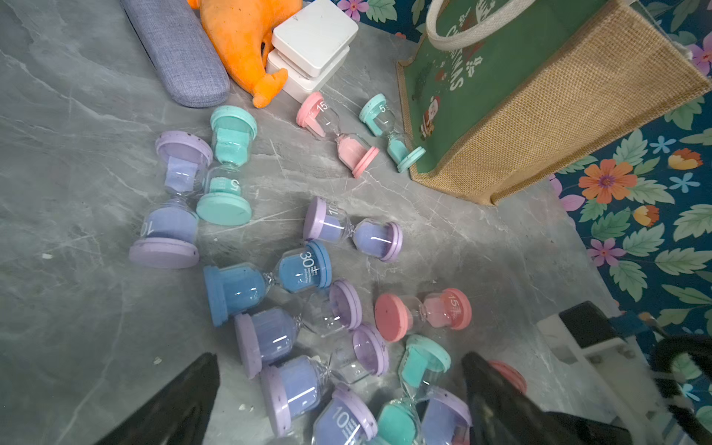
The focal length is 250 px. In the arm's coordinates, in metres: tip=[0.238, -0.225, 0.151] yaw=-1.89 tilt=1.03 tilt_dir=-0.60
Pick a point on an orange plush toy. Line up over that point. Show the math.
Orange plush toy: at (238, 22)
Going straight down, the gripper lands at: (279, 365)
Error right in the picture ≈ -0.088 m
Error up in the picture ≈ 0.303 m
Picture right, in the arm's axes = (cos(yaw), sin(yaw)) = (cos(-1.89), sin(-1.89)) = (-0.314, -0.949)
Picture up, in the arm's axes = (-sin(yaw), cos(yaw)) = (0.949, -0.314)
Move = error right × picture right + error up × picture up = -0.088 × (-0.314, -0.949) + 0.303 × (0.949, -0.314) = (0.315, -0.012) m
New position = tip + move = (0.238, -0.225) + (0.315, -0.012) = (0.553, -0.237) m
Distance to move = √(0.315² + (-0.012)²) = 0.315 m
Lined up before moving (within 0.02 m)? 0.315 ≥ 0.02, so no
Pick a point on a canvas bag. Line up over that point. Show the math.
Canvas bag: at (564, 73)
Going straight down, the gripper lands at: (279, 365)
Error right in the picture ≈ 0.202 m
Error up in the picture ≈ 0.226 m
Picture right, in the arm's axes = (cos(yaw), sin(yaw)) = (cos(-1.89), sin(-1.89)) = (-0.314, -0.949)
Picture up, in the arm's axes = (-sin(yaw), cos(yaw)) = (0.949, -0.314)
Move = error right × picture right + error up × picture up = 0.202 × (-0.314, -0.949) + 0.226 × (0.949, -0.314) = (0.151, -0.263) m
New position = tip + move = (0.238, -0.225) + (0.151, -0.263) = (0.389, -0.488) m
Distance to move = √(0.151² + (-0.263)²) = 0.303 m
Lined up before moving (within 0.02 m)? 0.303 ≥ 0.02, so no
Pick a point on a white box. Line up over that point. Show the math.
White box: at (312, 38)
Going straight down, the gripper lands at: (279, 365)
Error right in the picture ≈ -0.009 m (measured parallel to the ground, though from here the point appears right of the landing spot)
Error up in the picture ≈ 0.335 m
Picture right, in the arm's axes = (cos(yaw), sin(yaw)) = (cos(-1.89), sin(-1.89)) = (-0.314, -0.949)
Picture up, in the arm's axes = (-sin(yaw), cos(yaw)) = (0.949, -0.314)
Move = error right × picture right + error up × picture up = -0.009 × (-0.314, -0.949) + 0.335 × (0.949, -0.314) = (0.321, -0.097) m
New position = tip + move = (0.238, -0.225) + (0.321, -0.097) = (0.559, -0.322) m
Distance to move = √(0.321² + (-0.097)²) = 0.335 m
Lined up before moving (within 0.02 m)? 0.335 ≥ 0.02, so no
